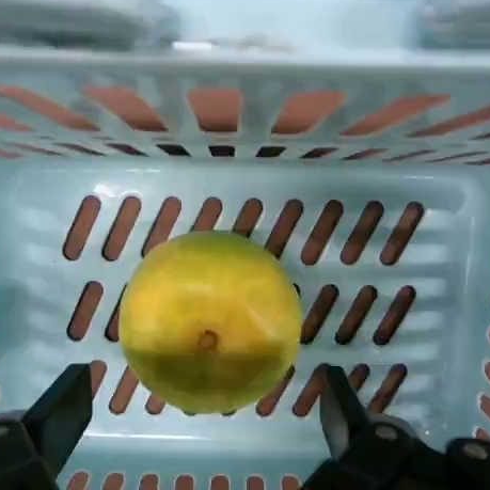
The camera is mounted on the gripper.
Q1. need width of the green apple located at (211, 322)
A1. Around 8 centimeters across.

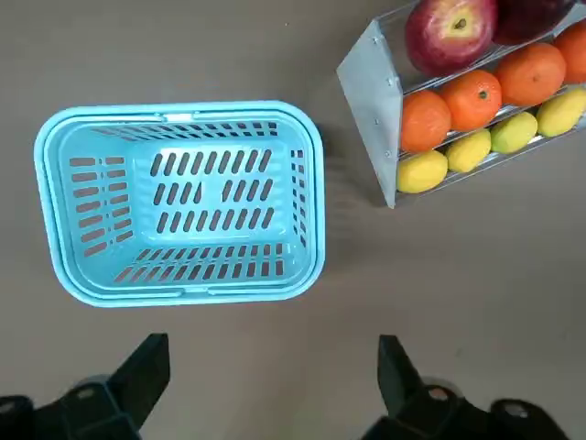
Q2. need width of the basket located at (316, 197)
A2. Around 32 centimeters across.

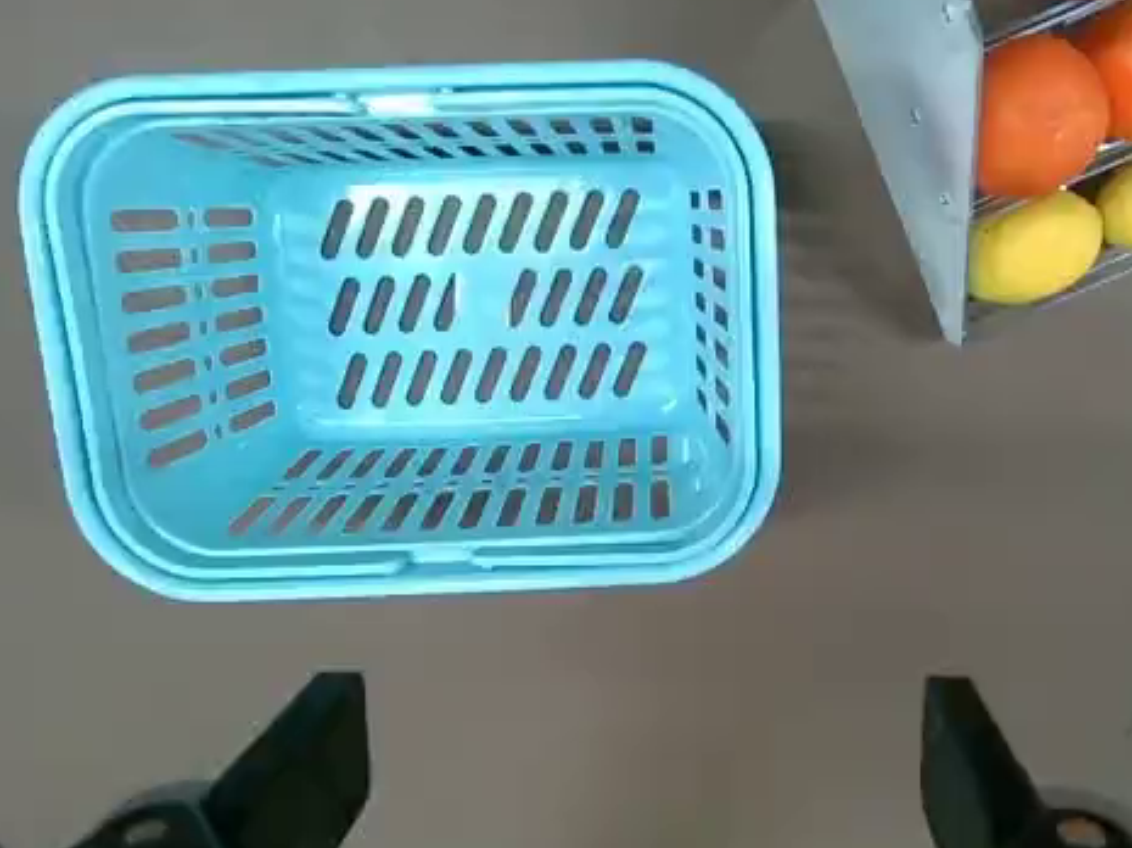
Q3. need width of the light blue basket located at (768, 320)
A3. Around 32 centimeters across.

